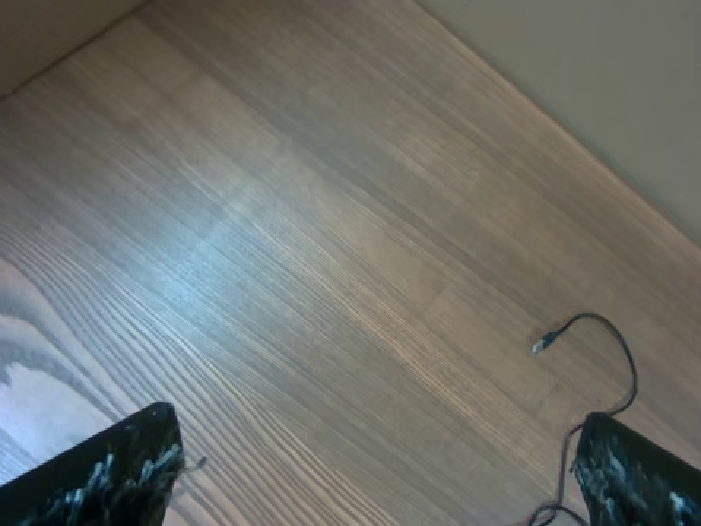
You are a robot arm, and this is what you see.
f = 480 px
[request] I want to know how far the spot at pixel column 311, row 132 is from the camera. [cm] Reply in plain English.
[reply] About 55.1cm from the camera.
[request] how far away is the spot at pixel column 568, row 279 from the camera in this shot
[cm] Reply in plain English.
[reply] The depth is 55.0cm.
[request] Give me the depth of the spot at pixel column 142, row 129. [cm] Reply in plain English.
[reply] I'd estimate 52.0cm.
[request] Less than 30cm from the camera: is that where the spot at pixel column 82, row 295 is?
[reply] no
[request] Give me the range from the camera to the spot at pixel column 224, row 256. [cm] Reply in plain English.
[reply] Somewhere near 49.5cm.
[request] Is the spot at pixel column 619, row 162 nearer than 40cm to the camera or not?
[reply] no
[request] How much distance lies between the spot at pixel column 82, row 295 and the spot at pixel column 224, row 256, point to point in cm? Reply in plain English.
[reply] 13.3cm or so.
